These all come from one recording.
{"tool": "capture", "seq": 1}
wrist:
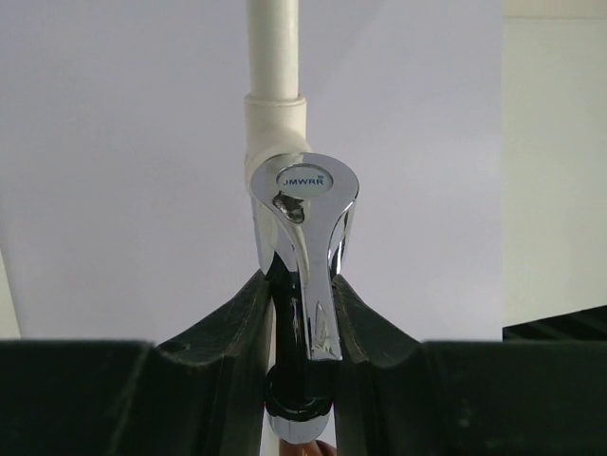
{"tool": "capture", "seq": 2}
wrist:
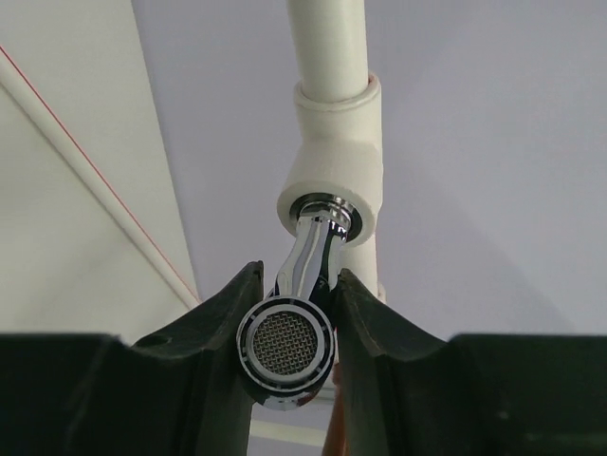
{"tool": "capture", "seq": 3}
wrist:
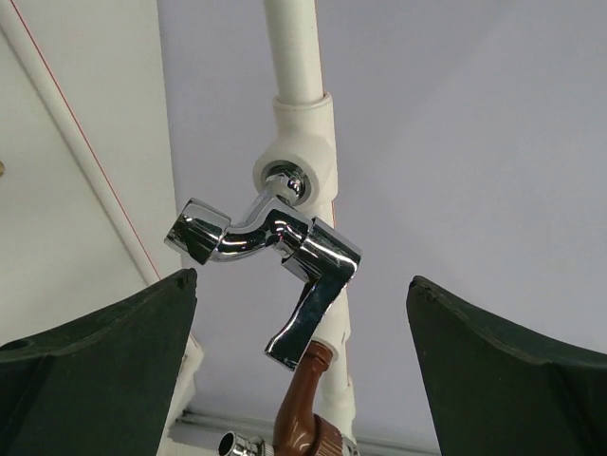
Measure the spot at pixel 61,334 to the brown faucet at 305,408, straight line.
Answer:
0.207m
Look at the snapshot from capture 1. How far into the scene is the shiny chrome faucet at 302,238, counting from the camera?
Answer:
0.114m
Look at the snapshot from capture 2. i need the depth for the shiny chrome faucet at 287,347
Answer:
0.101m
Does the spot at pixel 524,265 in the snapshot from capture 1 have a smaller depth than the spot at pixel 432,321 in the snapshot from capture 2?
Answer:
no
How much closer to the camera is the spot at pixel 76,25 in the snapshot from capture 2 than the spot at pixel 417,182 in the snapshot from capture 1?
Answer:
0.256m
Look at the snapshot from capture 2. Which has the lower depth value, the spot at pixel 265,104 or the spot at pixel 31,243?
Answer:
the spot at pixel 31,243
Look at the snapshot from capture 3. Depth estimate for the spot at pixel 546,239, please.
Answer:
0.618m
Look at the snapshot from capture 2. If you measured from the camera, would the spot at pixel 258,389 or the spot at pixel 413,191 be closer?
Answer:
the spot at pixel 258,389
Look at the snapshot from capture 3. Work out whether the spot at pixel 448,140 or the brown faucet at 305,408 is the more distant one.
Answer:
the spot at pixel 448,140
